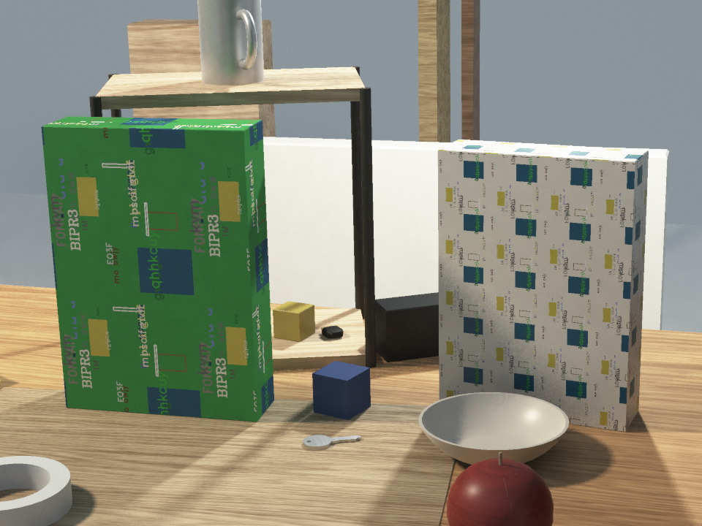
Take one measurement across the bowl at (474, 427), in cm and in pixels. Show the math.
Physical span ≈ 13.2 cm
Edges: (423, 429), (568, 425)
Span in pixels = √((568 − 423)² + (429 − 425)²) = 145 px
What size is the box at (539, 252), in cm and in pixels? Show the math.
Physical span ≈ 24.6 cm
Edges: (534, 397), (543, 144)
Span in pixels = √((543 − 534)² + (397 − 144)²) = 253 px
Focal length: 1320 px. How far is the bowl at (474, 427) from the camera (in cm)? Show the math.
Distance = focal length × physical span ÷ span in pixels = 1320 × 13.2 ÷ 145 = 120.2 cm
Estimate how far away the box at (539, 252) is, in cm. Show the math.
Distance = focal length × physical span ÷ span in pixels = 1320 × 24.6 ÷ 253 = 128.3 cm
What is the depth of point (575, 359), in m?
1.26
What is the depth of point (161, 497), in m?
1.14
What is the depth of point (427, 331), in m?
1.46
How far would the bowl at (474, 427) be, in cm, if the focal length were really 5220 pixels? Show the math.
Distance = focal length × physical span ÷ span in pixels = 5220 × 13.2 ÷ 145 = 475.2 cm
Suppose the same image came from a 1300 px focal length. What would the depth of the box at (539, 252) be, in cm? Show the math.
Distance = focal length × physical span ÷ span in pixels = 1300 × 24.6 ÷ 253 = 126.4 cm
